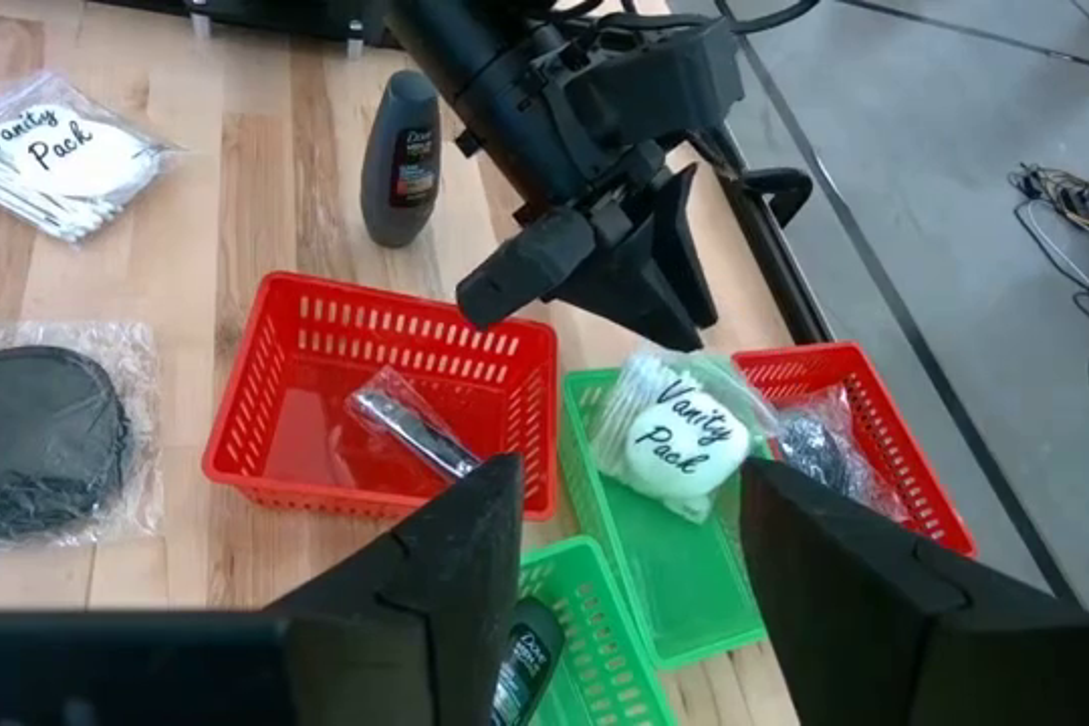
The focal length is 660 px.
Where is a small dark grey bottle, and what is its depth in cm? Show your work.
Pixel: (400, 162)
Edge pixels: (400, 71), (400, 247)
Span in the image = 247 - 71 = 176 px
True span: about 10.8 cm
Distance from the camera = focal length * true span / span in the image = 660 * 10.8 / 176 = 40.5 cm
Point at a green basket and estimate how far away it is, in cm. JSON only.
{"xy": [606, 692], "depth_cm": 30.2}
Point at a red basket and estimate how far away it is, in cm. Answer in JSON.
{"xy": [333, 331], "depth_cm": 35.2}
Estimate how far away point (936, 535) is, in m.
0.402
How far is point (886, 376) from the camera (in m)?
1.965
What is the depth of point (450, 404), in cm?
37.9
